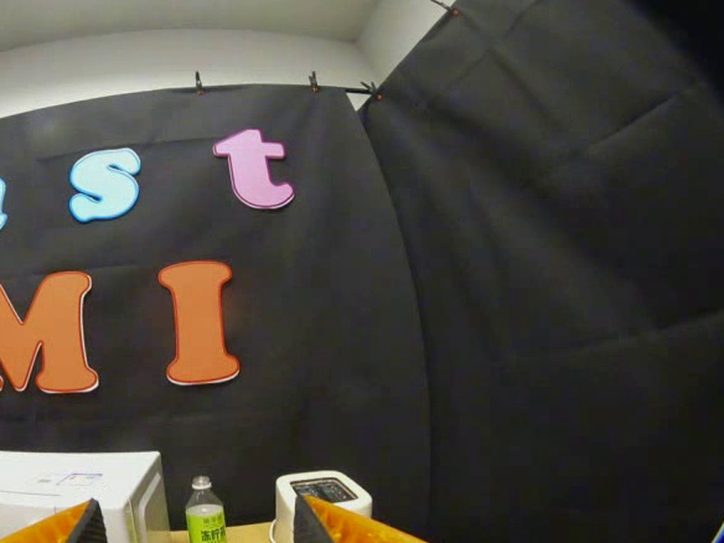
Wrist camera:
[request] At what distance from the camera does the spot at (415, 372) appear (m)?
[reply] 0.932 m
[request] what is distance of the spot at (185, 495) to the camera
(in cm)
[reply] 64.4 cm
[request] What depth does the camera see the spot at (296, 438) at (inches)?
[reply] 30.9 in
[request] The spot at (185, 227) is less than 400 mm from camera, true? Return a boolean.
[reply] false
